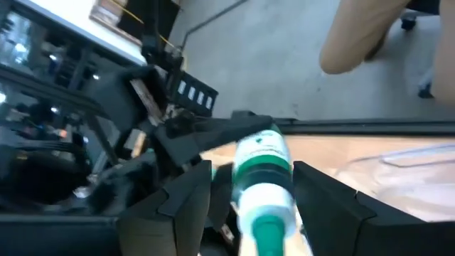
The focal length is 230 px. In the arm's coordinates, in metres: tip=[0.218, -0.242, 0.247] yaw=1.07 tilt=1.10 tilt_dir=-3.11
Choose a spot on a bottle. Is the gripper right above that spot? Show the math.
Bottle: at (261, 169)
Where the gripper would land: (261, 174)
Error right in the image ≈ -0.002 m
Error up in the image ≈ 0.004 m
Image right, in the arm's axes = (cos(yaw), sin(yaw)) = (cos(1.07), sin(1.07)) = (0.480, 0.877)
Image up, in the arm's axes = (-sin(yaw), cos(yaw)) = (-0.877, 0.480)
Move = error right × image right + error up × image up = -0.002 × (0.480, 0.877) + 0.004 × (-0.877, 0.480) = (-0.004, 0.000) m
Target = tip + move = (0.218, -0.242) + (-0.004, 0.000) = (0.214, -0.242) m
Distance to move = √((-0.004)² + 0.000²) = 0.004 m
Lined up (within 0.02 m)? 0.004 < 0.02, so yes
